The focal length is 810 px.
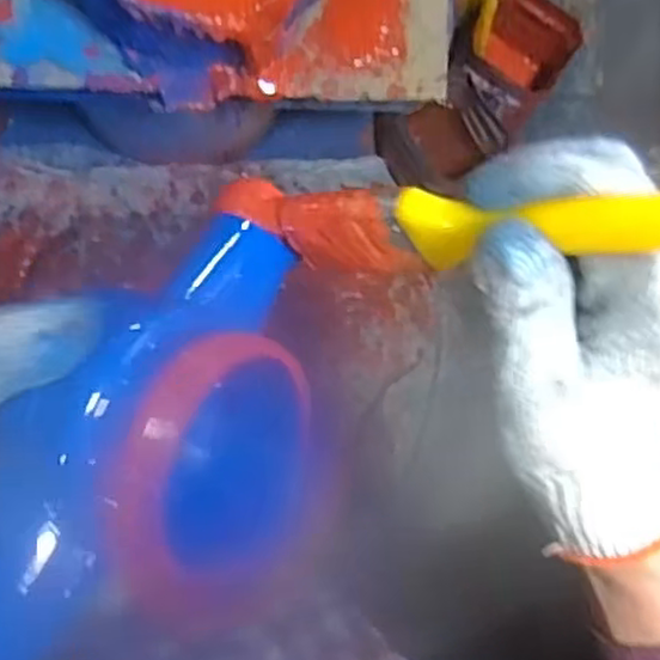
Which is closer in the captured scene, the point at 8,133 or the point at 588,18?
the point at 8,133

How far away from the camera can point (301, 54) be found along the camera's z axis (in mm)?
530

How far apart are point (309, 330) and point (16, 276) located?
255mm

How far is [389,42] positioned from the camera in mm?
535

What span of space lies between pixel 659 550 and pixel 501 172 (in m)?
0.143

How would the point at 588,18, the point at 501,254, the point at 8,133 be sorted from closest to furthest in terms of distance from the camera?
1. the point at 501,254
2. the point at 8,133
3. the point at 588,18

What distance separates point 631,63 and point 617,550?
0.673 m

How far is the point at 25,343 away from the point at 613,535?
0.204 metres

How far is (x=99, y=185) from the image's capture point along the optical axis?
0.720 meters

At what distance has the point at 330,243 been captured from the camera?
0.297 meters

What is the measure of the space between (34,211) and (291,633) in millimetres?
440

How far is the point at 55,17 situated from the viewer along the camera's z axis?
0.511m

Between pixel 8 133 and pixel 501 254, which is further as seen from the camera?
pixel 8 133

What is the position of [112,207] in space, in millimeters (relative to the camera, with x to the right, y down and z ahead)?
(-189, -103, 719)

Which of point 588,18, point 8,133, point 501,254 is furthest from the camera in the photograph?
point 588,18

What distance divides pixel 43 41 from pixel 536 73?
0.462m

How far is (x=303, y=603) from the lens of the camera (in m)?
0.458

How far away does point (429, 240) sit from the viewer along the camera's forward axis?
10.75 inches

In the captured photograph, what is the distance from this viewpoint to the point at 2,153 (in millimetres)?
712

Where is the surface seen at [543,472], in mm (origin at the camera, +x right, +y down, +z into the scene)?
(72, 49, 267)

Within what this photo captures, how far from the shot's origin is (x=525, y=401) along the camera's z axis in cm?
25.8

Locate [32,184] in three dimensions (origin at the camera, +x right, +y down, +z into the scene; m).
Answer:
(-0.254, -0.120, 0.709)
